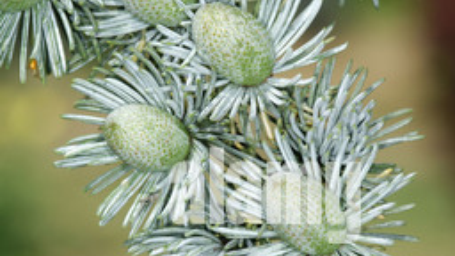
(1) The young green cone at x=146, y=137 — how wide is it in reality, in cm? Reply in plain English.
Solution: Width-wise, the young green cone at x=146, y=137 comes in at 3.1 cm.
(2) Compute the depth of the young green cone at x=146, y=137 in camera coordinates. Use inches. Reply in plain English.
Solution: Along the camera's viewing axis, the young green cone at x=146, y=137 is 26.2 in out.
